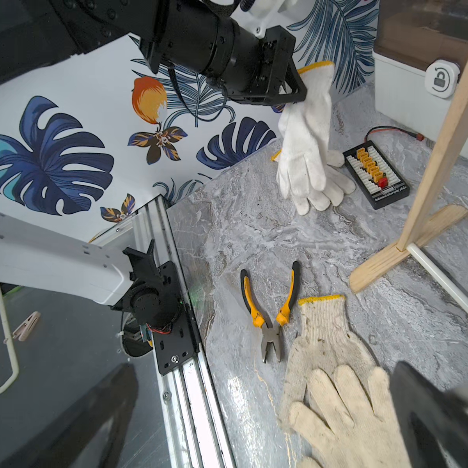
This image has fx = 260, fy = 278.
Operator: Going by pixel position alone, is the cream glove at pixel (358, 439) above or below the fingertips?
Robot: below
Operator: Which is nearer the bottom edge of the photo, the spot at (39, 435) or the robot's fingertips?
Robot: the spot at (39, 435)
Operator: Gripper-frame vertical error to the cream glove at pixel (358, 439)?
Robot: down: 277 mm
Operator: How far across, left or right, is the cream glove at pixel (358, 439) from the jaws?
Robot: right: 115 mm
